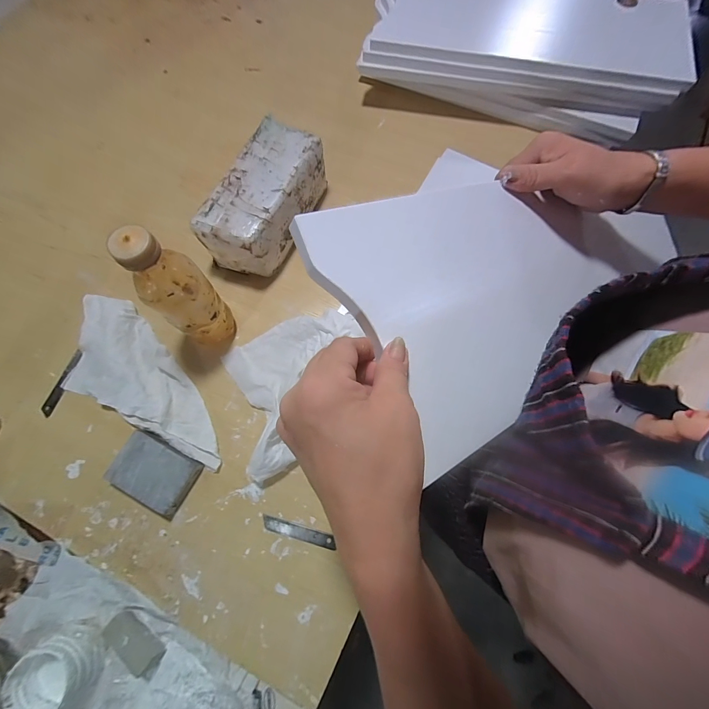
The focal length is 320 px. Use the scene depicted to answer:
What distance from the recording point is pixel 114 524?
415 mm

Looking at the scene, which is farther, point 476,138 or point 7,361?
point 476,138

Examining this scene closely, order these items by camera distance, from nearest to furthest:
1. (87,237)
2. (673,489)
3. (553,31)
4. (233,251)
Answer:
(673,489) < (233,251) < (87,237) < (553,31)

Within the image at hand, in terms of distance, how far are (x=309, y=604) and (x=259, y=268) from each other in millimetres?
454

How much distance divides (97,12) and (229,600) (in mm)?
1160

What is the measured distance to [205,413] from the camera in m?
0.452

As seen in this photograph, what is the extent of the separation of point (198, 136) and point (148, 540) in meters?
0.686

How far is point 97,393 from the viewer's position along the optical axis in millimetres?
451

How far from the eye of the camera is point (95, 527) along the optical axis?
41.4 cm

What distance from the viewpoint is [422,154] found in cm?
58.7

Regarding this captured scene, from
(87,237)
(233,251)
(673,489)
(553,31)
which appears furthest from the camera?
(553,31)

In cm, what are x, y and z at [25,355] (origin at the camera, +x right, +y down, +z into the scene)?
(-49.5, 0.2, 48.1)

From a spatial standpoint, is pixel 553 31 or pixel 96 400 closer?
pixel 96 400

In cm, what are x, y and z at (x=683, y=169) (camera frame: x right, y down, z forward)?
(27.3, -15.4, 26.6)

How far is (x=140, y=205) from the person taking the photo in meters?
0.564

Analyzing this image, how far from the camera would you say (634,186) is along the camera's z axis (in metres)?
0.273

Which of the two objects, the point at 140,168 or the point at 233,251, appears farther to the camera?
the point at 140,168

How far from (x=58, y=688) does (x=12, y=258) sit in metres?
0.603

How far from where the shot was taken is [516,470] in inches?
8.85

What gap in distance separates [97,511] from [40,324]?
30.5 centimetres

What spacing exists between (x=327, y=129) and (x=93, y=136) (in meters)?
0.440

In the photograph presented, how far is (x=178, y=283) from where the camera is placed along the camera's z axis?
1.135ft

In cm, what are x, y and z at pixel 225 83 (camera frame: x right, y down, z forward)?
(-26.0, -54.6, 64.6)
